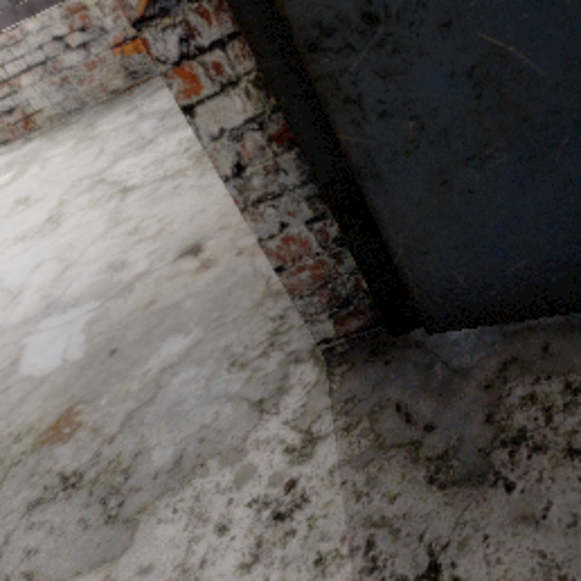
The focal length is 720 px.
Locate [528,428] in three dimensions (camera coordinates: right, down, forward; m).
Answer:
(0.52, 0.30, 1.51)

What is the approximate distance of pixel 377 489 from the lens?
158 centimetres

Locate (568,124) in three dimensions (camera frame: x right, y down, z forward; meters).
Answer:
(0.57, -0.34, 1.39)

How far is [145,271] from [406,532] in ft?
5.77

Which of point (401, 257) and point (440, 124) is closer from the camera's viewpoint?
point (440, 124)

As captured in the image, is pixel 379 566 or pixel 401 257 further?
pixel 401 257

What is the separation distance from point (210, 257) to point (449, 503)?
5.08 ft

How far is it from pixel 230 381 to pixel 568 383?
0.97m

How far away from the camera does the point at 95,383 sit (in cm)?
244

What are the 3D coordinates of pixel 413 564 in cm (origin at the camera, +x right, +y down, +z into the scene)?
(25, 53, 141)

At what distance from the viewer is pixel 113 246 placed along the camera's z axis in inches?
128

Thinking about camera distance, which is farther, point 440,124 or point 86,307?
point 86,307

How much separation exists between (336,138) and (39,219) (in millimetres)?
2741

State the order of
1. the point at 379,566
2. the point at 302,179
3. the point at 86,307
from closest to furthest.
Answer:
the point at 379,566, the point at 302,179, the point at 86,307

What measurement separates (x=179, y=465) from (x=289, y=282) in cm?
56

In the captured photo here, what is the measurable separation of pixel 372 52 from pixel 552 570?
103 cm

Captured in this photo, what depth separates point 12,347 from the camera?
2.91 meters

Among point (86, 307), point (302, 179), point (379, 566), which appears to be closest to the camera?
point (379, 566)

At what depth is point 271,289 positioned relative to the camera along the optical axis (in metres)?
2.41

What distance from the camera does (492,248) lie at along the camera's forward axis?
1.65 m

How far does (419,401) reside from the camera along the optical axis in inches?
67.7

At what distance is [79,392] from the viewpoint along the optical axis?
2.44 metres

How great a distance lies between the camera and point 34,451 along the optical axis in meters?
2.30
